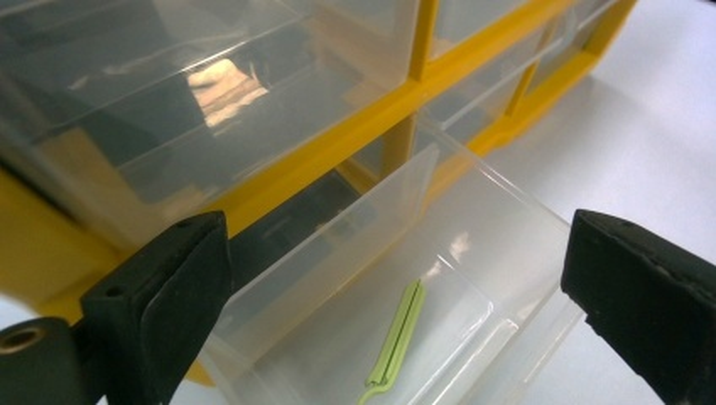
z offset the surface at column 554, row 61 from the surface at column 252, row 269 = 0.076m
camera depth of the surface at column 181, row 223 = 0.083m
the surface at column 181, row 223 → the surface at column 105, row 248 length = 0.022m
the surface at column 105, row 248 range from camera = 0.087m
